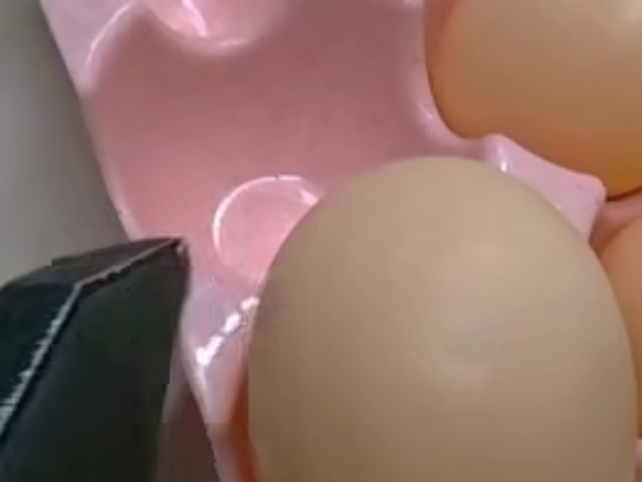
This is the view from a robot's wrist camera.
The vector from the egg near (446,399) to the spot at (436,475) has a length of 0.7 centimetres.
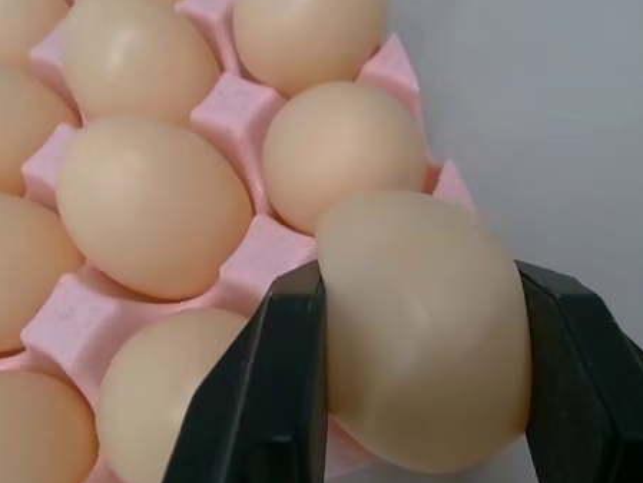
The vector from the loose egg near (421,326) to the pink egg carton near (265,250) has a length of 4.8 centimetres.
